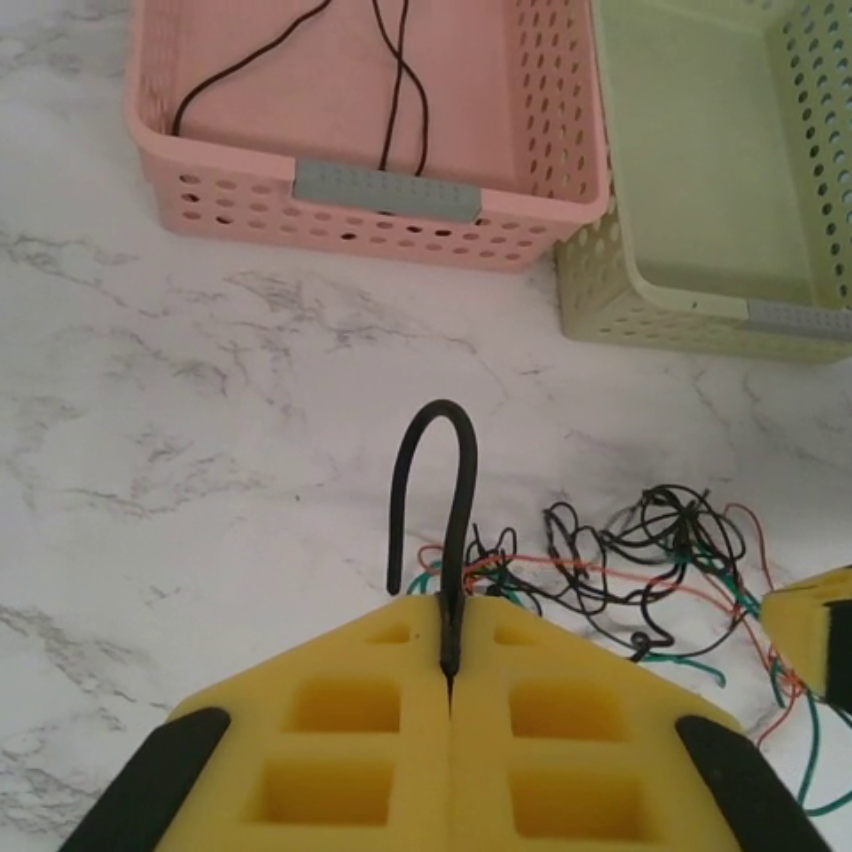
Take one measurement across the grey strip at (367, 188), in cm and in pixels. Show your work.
Physical span ≈ 7.8 cm
Opposite edges: (296, 178), (480, 206)
Apparent span = sqrt((480 - 296)^2 + (206 - 178)^2) = 186 px
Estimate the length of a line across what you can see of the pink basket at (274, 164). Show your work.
Physical span ≈ 20.9 cm
Opposite edges: (134, 135), (604, 135)
Apparent span = 604 - 134 = 470 px
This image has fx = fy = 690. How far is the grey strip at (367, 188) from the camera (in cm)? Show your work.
Depth = focal length * physical span / apparent span = 690 * 7.8 / 186 = 28.9 cm
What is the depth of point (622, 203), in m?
0.32
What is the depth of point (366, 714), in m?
0.07
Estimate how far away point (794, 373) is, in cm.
43.7
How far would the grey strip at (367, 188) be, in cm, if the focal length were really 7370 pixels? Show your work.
Depth = focal length * physical span / apparent span = 7370 * 7.8 / 186 = 309.1 cm
